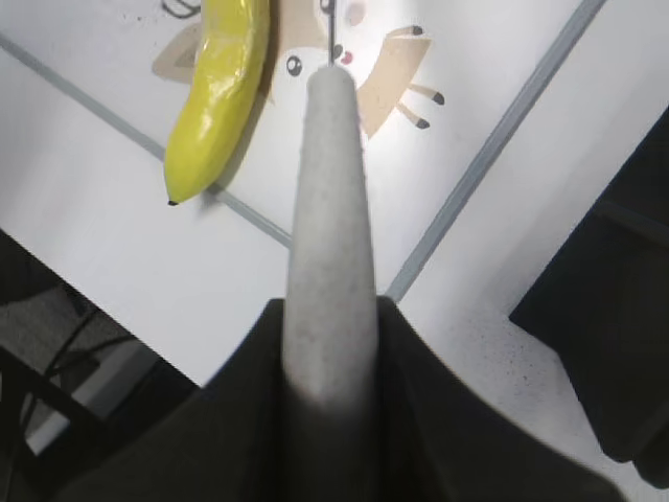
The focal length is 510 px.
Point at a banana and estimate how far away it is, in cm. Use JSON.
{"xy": [235, 25], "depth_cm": 27.8}
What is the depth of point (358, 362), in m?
0.095
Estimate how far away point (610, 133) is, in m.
0.266
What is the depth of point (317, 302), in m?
0.099
